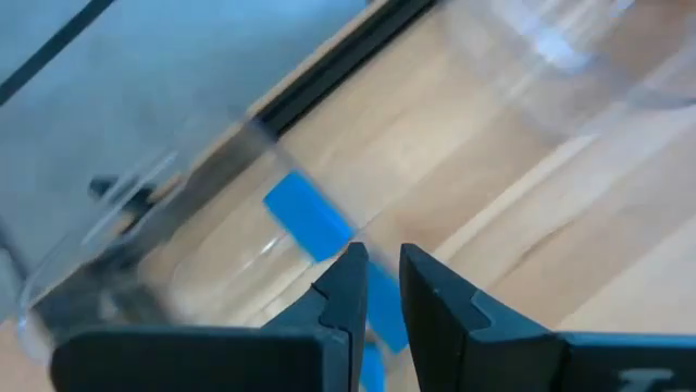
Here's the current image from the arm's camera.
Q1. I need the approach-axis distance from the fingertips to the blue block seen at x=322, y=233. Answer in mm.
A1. 134mm

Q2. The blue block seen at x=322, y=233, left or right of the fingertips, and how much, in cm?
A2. 3.1cm left

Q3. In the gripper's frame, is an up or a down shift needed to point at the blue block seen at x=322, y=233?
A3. down

